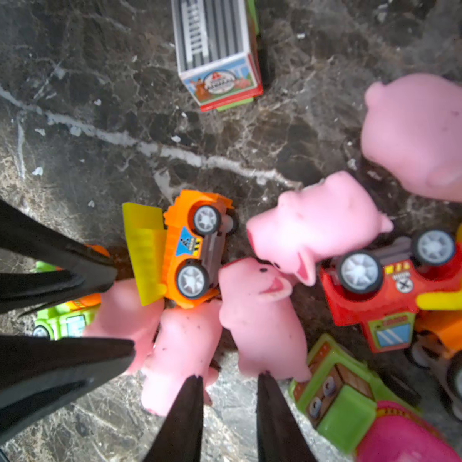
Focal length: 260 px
gripper to the farm-picture label at pixel (217,85) move?? left right up down fwd back
Options: left 0.2 in; down 3.6 in; forward 1.9 in | left 0.2 in; up 3.6 in; forward 1.9 in
Answer: left 0.2 in; up 3.6 in; forward 1.9 in
